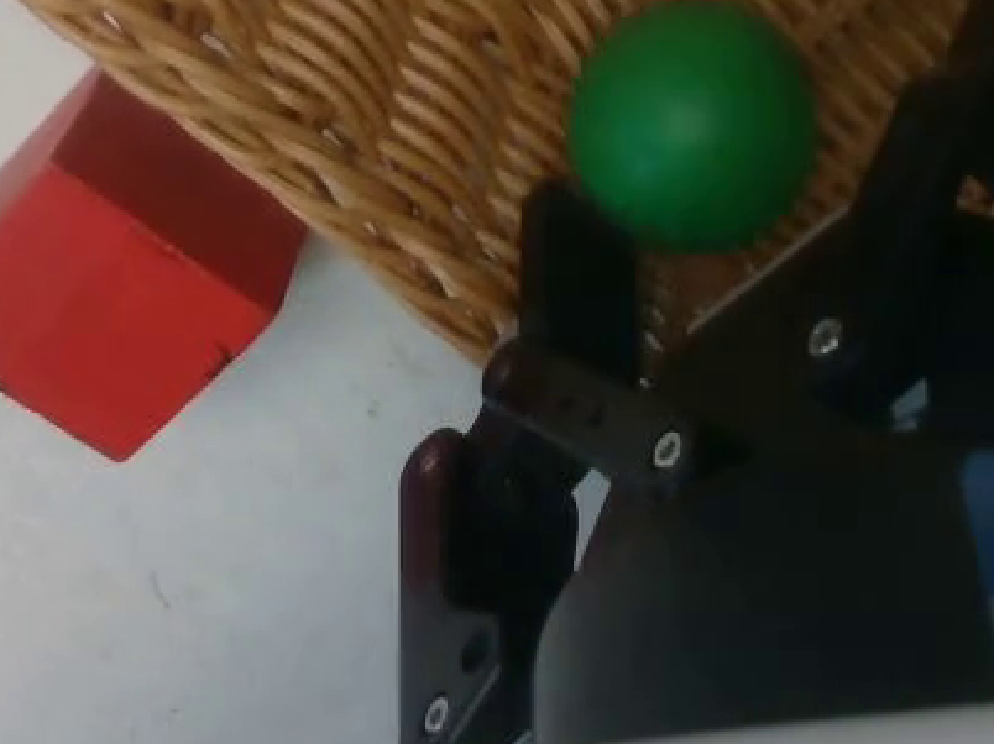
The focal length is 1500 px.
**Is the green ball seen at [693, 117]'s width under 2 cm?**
no

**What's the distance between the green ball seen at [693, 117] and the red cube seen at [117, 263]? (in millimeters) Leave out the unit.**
104

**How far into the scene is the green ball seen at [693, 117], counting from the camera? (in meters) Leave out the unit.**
0.248

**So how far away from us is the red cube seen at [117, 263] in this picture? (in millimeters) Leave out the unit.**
264

